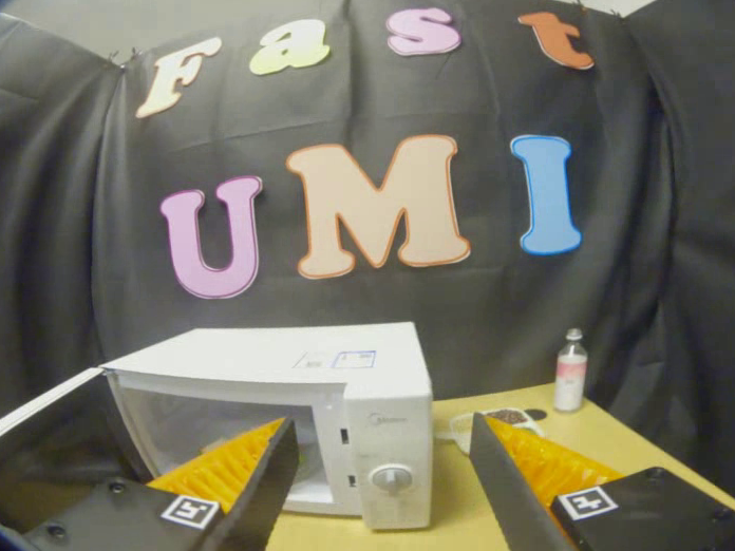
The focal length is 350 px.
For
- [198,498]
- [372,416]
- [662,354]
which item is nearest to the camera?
[198,498]

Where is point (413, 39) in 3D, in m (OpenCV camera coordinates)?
(0.117, -0.730, 0.702)

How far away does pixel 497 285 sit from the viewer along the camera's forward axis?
70.5cm

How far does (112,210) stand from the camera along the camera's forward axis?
0.758 meters

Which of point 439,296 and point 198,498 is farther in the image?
point 439,296

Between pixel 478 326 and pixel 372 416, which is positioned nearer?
pixel 372 416

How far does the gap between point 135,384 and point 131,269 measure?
57.9 cm

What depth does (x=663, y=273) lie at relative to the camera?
0.660m

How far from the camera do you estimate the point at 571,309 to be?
2.273ft

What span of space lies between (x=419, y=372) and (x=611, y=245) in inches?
26.28

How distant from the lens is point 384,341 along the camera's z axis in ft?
1.562

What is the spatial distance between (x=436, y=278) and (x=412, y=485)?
50.2 cm

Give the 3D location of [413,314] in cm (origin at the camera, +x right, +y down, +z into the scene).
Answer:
(9.9, 9.5, 72.1)

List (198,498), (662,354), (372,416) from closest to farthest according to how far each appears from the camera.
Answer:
(198,498) → (372,416) → (662,354)

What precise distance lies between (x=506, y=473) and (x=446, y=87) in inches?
33.85

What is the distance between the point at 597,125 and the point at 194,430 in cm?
118.6

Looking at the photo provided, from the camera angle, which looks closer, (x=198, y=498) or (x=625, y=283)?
(x=198, y=498)

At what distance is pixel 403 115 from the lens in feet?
2.304

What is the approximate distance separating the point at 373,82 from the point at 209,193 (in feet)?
1.648

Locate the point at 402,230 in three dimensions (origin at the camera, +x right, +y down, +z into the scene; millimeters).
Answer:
(75, -109, 712)

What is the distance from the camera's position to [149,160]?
0.746 meters

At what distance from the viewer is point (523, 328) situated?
709mm

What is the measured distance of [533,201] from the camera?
687 mm
